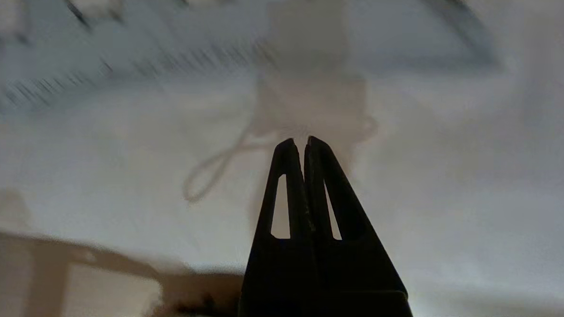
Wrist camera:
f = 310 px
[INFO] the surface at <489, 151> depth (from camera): 294 mm.
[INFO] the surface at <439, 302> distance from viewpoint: 290 mm.
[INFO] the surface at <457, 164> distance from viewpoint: 299 mm.
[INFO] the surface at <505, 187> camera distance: 284 mm.
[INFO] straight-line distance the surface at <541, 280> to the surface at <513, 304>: 33 mm.
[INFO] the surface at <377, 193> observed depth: 310 mm.
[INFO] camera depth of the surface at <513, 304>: 273 mm.
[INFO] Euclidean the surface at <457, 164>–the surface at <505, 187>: 45 mm.
